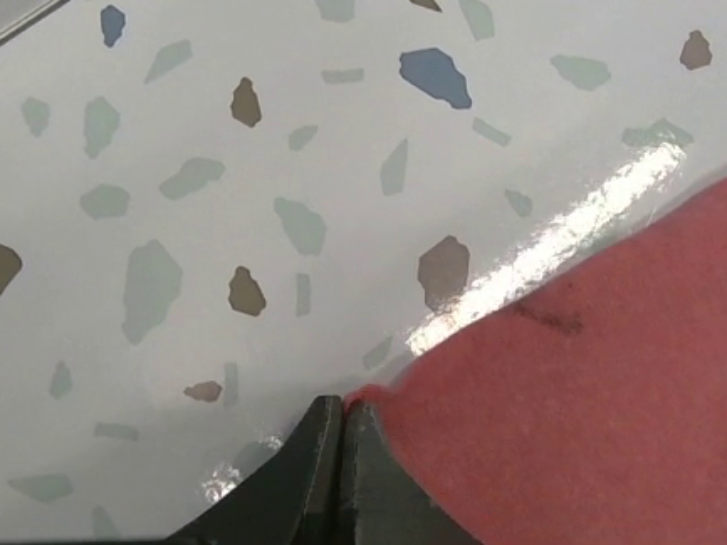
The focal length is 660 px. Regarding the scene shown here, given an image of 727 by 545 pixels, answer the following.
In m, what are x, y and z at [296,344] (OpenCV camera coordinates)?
(-0.016, 0.018, 0.159)

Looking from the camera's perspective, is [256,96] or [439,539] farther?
[256,96]

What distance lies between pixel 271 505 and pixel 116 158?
0.112 metres

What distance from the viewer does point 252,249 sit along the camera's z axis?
16.3 cm

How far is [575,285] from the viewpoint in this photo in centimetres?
15.8

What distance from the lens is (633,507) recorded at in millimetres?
149

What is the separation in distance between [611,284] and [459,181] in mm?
45

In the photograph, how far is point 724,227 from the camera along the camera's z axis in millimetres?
159

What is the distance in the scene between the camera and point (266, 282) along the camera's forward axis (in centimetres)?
16.2

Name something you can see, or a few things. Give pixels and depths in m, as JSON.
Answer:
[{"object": "pink cloth", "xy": [675, 384], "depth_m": 0.153}]

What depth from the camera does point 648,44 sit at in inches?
6.83

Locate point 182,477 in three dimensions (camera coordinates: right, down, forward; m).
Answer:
(-0.043, 0.048, 0.153)

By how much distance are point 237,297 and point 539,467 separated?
83mm

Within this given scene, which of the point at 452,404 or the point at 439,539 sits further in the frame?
the point at 452,404

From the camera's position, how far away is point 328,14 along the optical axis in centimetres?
17.4

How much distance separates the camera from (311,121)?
16.9 centimetres

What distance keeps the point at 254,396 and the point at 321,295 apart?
2.9cm

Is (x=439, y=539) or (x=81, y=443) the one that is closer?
(x=439, y=539)
